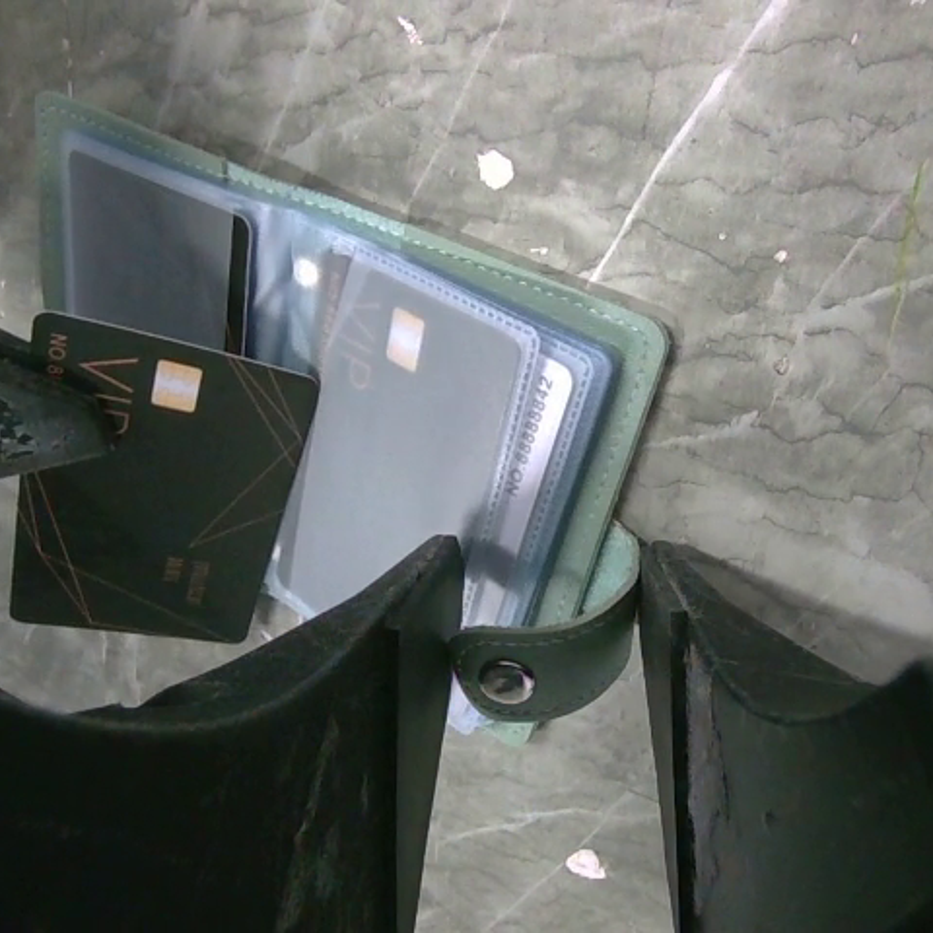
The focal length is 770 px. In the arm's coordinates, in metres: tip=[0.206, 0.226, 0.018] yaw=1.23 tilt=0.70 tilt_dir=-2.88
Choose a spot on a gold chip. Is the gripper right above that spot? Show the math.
Gold chip: at (175, 385)
Going straight down, the gripper lands at: (562, 547)
Error right in the picture ≈ -0.082 m
Error up in the picture ≈ 0.027 m
Picture right, in the arm's axes = (cos(yaw), sin(yaw)) = (cos(1.23), sin(1.23)) = (0.334, 0.942)
Picture up, in the arm's axes = (-sin(yaw), cos(yaw)) = (-0.942, 0.334)
Move = error right × picture right + error up × picture up = -0.082 × (0.334, 0.942) + 0.027 × (-0.942, 0.334) = (-0.053, -0.068) m
Goal = tip + move = (0.206, 0.226) + (-0.053, -0.068) = (0.153, 0.158) m
Length of the move = √((-0.053)² + (-0.068)²) = 0.086 m
Lined up (within 0.02 m)? 0.086 ≥ 0.02, so no
